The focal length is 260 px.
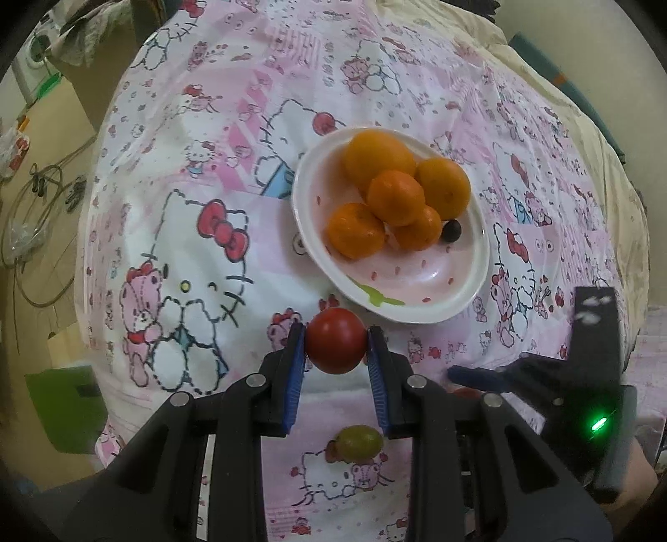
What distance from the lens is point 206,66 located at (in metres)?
0.20

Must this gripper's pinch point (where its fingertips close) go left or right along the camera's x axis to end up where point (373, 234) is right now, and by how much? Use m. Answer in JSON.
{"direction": "right", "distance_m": 0.029}

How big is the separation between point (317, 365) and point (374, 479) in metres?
0.13

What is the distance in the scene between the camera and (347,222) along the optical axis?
0.19m

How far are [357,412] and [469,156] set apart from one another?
333mm

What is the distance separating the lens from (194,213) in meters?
0.16

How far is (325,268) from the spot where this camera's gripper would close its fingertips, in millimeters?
58

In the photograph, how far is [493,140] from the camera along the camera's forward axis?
1.051 feet

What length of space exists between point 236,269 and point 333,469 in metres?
0.16

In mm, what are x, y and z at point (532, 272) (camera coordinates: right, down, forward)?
(254, 6, 259)

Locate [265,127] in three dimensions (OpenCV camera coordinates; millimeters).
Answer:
(-64, -129, 207)

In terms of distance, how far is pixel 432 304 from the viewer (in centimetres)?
20.1

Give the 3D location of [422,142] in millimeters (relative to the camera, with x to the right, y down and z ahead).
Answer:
(96, -137, 248)

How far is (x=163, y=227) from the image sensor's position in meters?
0.15

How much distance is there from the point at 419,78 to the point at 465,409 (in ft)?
1.52

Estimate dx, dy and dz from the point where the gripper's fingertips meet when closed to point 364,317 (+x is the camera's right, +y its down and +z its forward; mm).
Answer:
(23, 4, 63)

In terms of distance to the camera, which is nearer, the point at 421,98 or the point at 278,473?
the point at 278,473

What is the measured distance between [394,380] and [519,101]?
0.75 m

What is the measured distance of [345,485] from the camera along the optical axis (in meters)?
0.14

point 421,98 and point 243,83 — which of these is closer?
point 243,83

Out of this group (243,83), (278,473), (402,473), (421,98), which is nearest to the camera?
(278,473)

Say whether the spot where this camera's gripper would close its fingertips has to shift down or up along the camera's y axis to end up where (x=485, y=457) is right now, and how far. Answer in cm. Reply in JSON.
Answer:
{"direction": "down", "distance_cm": 1.7}

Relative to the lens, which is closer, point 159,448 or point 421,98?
point 159,448

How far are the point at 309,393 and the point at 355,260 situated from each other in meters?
0.11

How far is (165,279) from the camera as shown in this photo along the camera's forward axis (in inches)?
5.68

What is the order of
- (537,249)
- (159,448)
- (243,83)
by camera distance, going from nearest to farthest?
(159,448)
(243,83)
(537,249)

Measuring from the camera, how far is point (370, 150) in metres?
0.19
